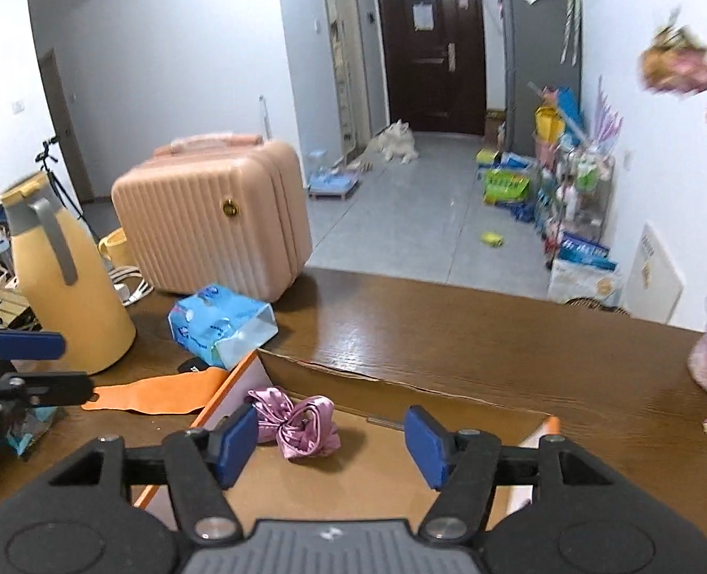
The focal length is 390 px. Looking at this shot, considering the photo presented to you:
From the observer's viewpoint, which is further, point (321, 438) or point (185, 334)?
point (185, 334)

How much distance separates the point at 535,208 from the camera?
238.4cm

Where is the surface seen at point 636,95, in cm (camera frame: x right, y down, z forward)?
(119.6, -83.7, 118.9)

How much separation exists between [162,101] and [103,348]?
310.0 cm

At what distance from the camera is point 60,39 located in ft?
8.442

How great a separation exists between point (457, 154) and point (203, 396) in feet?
12.382

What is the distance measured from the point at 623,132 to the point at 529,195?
42.12 inches

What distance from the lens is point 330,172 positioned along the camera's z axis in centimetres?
312.1

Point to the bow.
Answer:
(300, 428)

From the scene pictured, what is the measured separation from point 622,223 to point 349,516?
1.696 meters

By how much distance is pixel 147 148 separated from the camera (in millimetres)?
3130

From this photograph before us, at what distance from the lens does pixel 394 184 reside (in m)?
3.098

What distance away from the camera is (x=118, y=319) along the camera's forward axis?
53.4 centimetres

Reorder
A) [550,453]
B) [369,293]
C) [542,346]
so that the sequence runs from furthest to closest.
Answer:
[369,293]
[542,346]
[550,453]

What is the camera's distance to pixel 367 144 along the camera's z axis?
3992 millimetres

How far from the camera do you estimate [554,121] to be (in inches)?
81.63

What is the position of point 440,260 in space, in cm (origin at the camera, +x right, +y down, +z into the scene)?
(47.4, -14.6, 211.2)

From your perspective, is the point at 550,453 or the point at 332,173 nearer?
the point at 550,453
